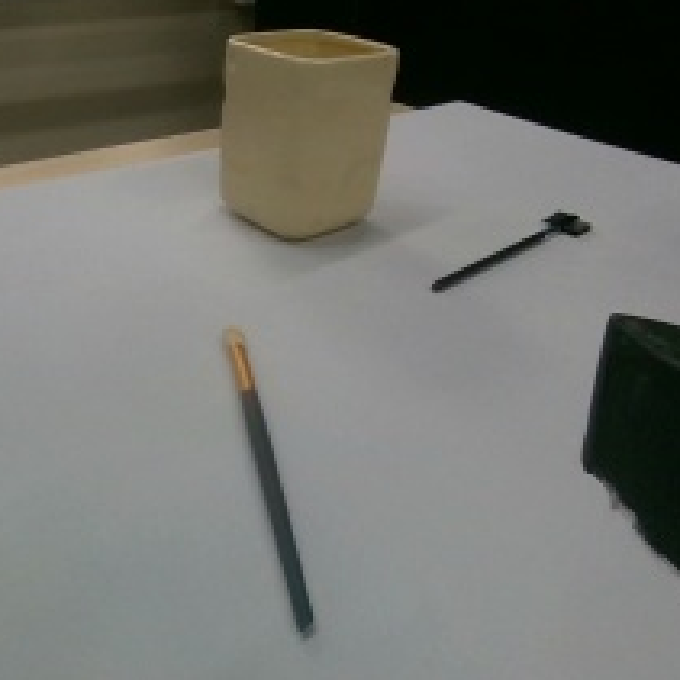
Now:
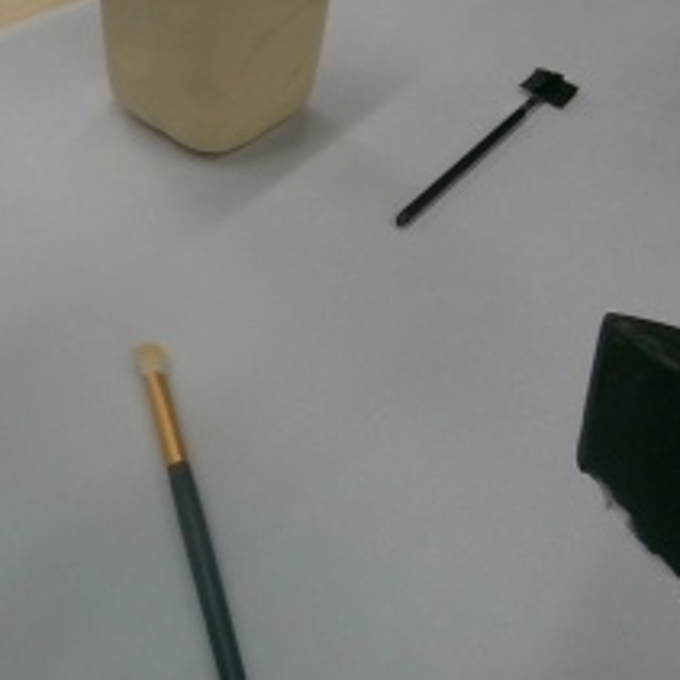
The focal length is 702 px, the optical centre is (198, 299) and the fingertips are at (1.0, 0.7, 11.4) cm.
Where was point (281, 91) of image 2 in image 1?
[347, 195]
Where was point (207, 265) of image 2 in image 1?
[282, 298]
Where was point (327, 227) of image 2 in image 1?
[377, 286]
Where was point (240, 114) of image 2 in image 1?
[316, 203]
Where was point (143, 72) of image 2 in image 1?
[246, 177]
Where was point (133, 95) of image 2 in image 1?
[236, 195]
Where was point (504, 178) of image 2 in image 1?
[523, 272]
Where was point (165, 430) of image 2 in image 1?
[241, 374]
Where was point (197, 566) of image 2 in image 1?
[262, 467]
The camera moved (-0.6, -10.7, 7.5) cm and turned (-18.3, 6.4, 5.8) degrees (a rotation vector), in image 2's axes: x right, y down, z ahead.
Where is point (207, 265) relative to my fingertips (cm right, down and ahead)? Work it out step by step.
In image 1: (282, 298)
Lens distortion: small
Without the rotation = (282, 298) rotated by (18.3, -6.4, -5.8) degrees = (193, 62)
Disparity in y = 62 - 265 = -203 px
Pixels from centre = 62 - 299 = -237 px
Depth = (focal length · move down - pixels from centre · move ahead) / disparity = (702 · (-10.7) - (-237) · 7.5) / (-203) = (-7511.4 - (-1777.5)) / (-203) = -5733.9 / (-203) = 28.2 cm
Right of the camera = (x - centre x) · depth / focal length = (207 - 198) · 28.2 / 702 = 0.4 cm
Down from the camera = (y - centre y) · depth / focal length = (265 - 299) · 28.2 / 702 = -1.4 cm
From the fingertips = (right, down, depth) - fingertips = (0.4, -1.4, 28.2) - (1.0, 0.7, 11.4) = (-0.6, -2.1, 16.8) cm
Between the fingers? no
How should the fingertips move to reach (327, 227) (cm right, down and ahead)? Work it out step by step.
In image 1: (377, 286)
Lens distortion: small
Without the rotation = (377, 286) rotated by (18.3, -6.4, -5.8) degrees = (289, 40)
Disparity in y = 40 - 227 = -187 px
Pixels from centre = 40 - 299 = -259 px
Depth = (focal length · move down - pixels from centre · move ahead) / disparity = (702 · (-10.7) - (-259) · 7.5) / (-187) = (-7511.4 - (-1942.5)) / (-187) = -5568.9 / (-187) = 29.8 cm
Right of the camera = (x - centre x) · depth / focal length = (327 - 198) · 29.8 / 702 = 5.5 cm
Down from the camera = (y - centre y) · depth / focal length = (227 - 299) · 29.8 / 702 = -3.1 cm
From the fingertips = (right, down, depth) - fingertips = (5.5, -3.1, 29.8) - (1.0, 0.7, 11.4) = (4.5, -3.8, 18.4) cm
Between the fingers? no
